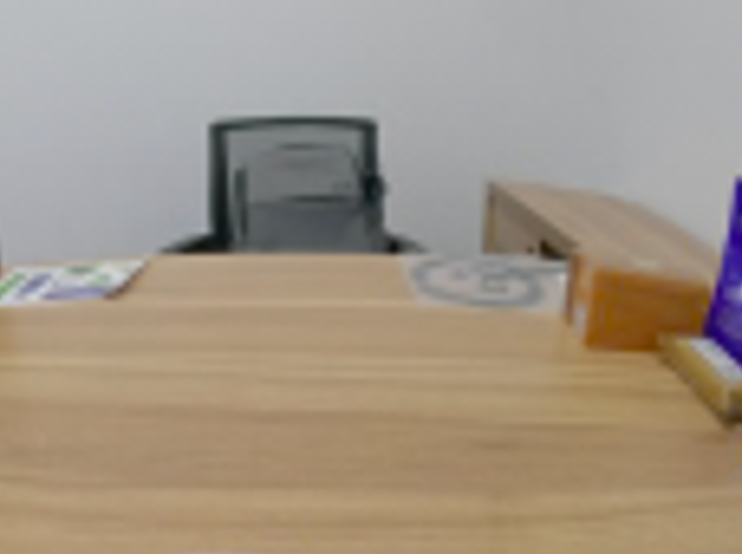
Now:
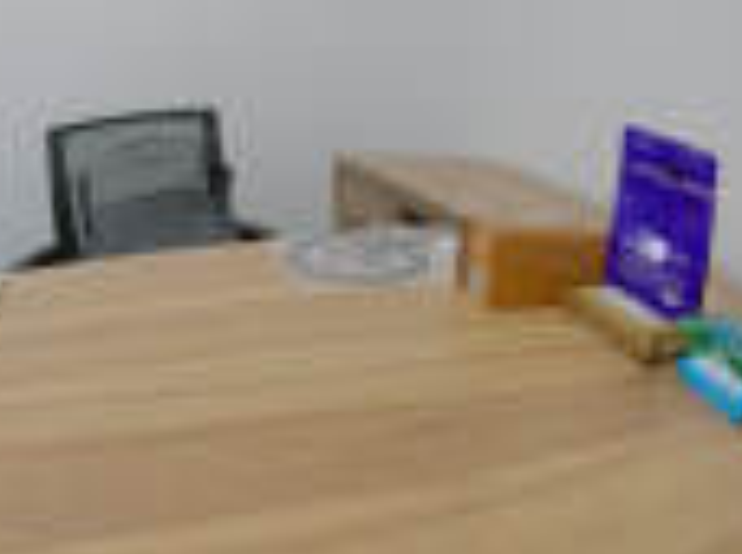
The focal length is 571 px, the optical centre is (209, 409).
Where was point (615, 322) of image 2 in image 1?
[703, 375]
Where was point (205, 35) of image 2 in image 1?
[369, 47]
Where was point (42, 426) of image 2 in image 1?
[150, 391]
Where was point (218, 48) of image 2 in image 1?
[382, 61]
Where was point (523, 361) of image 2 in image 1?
[604, 399]
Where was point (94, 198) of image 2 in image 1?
[250, 194]
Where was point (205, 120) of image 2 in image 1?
[365, 132]
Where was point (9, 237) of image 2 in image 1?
[169, 221]
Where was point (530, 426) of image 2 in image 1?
[588, 460]
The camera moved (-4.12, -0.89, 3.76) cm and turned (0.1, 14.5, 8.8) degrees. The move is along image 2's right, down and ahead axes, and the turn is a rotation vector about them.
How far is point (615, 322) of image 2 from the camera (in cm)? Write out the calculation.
Match in image 1: (703, 375)
Lens distortion: too large to triangulate
Depth ≈ 39.5 cm
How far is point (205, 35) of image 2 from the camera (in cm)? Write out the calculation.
Match in image 1: (369, 47)
Lens distortion: too large to triangulate
Depth ≈ 143.8 cm
